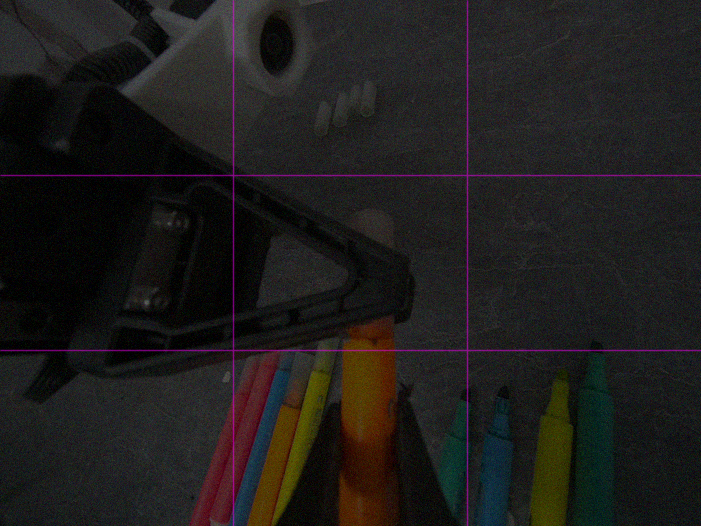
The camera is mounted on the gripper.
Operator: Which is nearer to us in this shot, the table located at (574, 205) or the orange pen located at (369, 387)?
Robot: The orange pen.
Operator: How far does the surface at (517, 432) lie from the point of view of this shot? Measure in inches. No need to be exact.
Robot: 7 inches.
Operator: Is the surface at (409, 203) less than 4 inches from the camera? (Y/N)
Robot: N.
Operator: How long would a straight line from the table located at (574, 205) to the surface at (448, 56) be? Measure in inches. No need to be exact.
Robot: 8 inches.
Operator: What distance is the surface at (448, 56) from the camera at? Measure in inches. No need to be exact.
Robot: 12 inches.
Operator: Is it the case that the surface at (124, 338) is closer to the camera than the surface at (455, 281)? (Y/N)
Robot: Y.
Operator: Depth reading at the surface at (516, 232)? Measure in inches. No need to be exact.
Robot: 8 inches.
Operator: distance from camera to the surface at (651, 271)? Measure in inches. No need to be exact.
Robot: 7 inches.
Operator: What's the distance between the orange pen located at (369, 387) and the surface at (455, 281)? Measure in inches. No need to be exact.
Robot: 6 inches.
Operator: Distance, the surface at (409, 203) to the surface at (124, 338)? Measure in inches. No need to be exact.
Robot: 9 inches.
